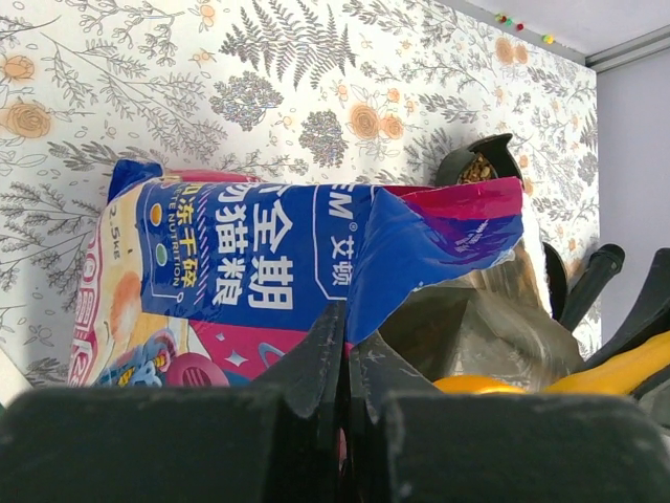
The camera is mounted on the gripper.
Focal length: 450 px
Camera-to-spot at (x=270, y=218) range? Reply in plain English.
In this image, the depth of the spot at (x=270, y=218) is roughly 0.176 m.
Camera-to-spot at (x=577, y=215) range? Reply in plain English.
In this image, the depth of the spot at (x=577, y=215) is roughly 0.733 m.
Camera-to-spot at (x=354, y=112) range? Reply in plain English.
In this image, the depth of the spot at (x=354, y=112) is roughly 0.508 m.
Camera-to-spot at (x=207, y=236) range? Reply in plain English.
In this image, the depth of the spot at (x=207, y=236) is roughly 0.195 m.
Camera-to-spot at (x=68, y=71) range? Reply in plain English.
In this image, the depth of the spot at (x=68, y=71) is roughly 0.366 m.
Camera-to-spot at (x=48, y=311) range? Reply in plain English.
In this image, the depth of the spot at (x=48, y=311) is roughly 0.353 m.
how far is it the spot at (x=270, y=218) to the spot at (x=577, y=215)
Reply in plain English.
The actual distance between the spot at (x=270, y=218) and the spot at (x=577, y=215) is close to 0.705 m.
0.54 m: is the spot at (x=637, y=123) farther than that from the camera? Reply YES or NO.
YES
